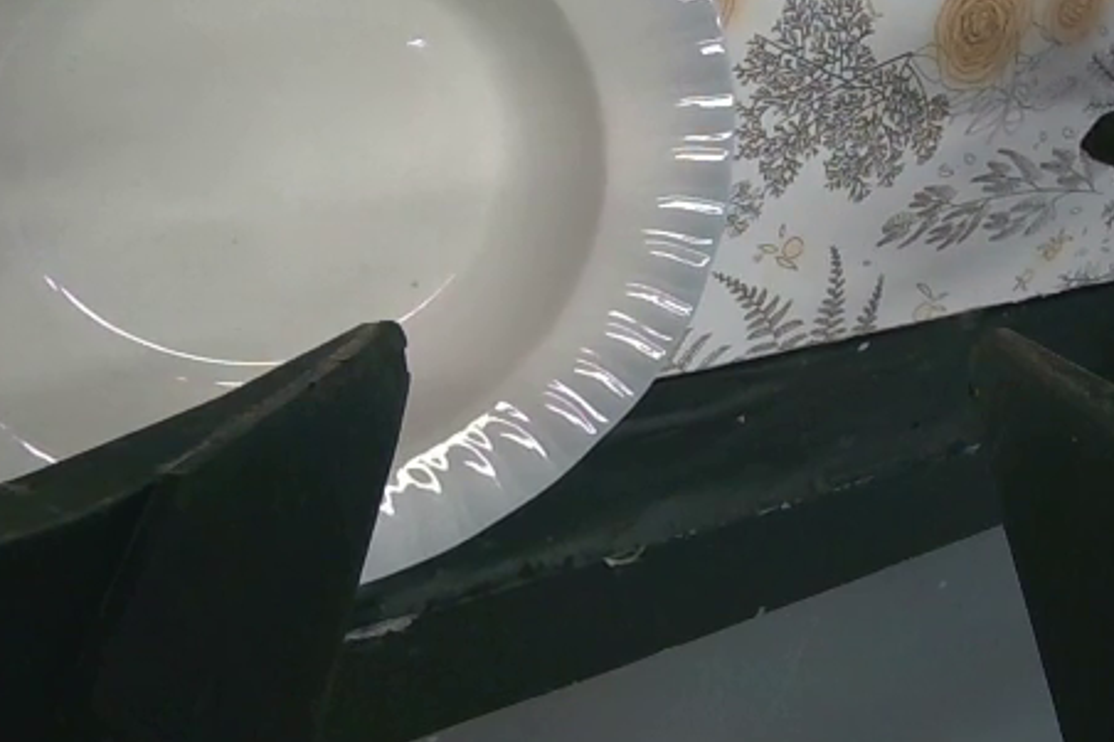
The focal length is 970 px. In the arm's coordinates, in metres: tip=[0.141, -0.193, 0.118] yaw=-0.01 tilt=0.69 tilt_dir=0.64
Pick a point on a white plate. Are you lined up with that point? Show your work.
White plate: at (324, 33)
Where the gripper would land if lowered vertically: (455, 141)
Gap right in the image ≈ -0.025 m
Gap up in the image ≈ 0.030 m
Image right, in the arm's axes = (cos(yaw), sin(yaw)) = (cos(-0.01), sin(-0.01)) = (1.000, -0.010)
Image up, in the arm's axes = (-sin(yaw), cos(yaw)) = (0.010, 1.000)
Move = gap right × image right + gap up × image up = -0.025 × (1.000, -0.010) + 0.030 × (0.010, 1.000) = (-0.025, 0.030) m
Goal = tip + move = (0.141, -0.193) + (-0.025, 0.030) = (0.116, -0.163) m
Length of the move = √((-0.025)² + 0.030²) = 0.039 m
Lined up (within 0.02 m)? 0.039 ≥ 0.02, so no
